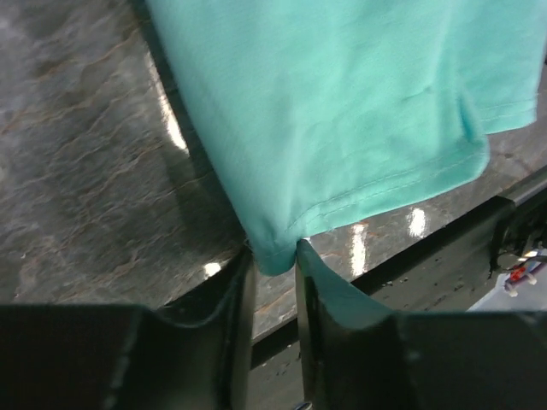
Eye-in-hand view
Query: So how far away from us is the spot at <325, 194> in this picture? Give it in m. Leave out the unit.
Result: 0.143
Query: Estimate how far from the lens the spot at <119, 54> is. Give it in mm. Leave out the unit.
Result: 95
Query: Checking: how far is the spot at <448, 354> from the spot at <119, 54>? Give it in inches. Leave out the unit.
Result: 4.2
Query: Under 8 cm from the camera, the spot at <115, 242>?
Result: no
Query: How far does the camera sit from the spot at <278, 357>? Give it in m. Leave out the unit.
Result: 0.197
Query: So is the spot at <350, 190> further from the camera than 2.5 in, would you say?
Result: yes
